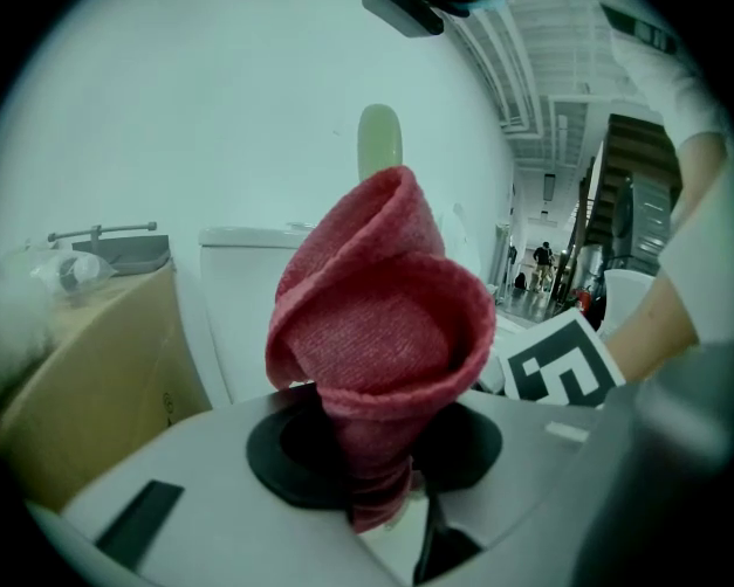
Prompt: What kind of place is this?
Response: It is an indoor space with white walls and a long open area in the background.

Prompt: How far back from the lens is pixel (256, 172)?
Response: 0.349 meters

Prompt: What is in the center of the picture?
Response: A folded red cloth

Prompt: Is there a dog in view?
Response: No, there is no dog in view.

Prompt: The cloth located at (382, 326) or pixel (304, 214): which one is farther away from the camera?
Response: pixel (304, 214)

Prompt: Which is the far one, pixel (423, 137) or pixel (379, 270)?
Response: pixel (423, 137)

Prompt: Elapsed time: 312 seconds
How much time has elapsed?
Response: 312 seconds have elapsed.

